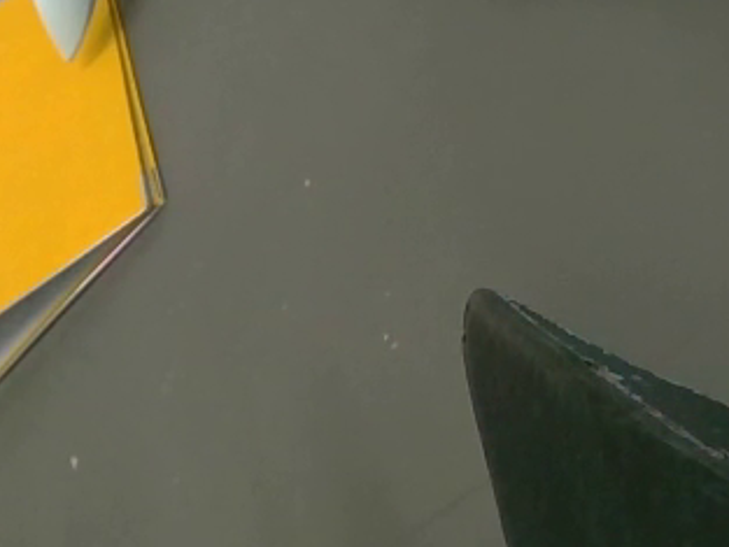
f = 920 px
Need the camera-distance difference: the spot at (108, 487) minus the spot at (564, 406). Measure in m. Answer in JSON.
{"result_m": 0.268}
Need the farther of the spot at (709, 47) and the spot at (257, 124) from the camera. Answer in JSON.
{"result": "spot at (257, 124)"}
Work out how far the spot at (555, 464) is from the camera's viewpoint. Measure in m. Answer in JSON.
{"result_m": 0.120}
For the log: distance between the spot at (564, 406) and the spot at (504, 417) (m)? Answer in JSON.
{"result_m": 0.022}
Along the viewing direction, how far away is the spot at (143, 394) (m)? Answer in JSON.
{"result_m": 0.392}
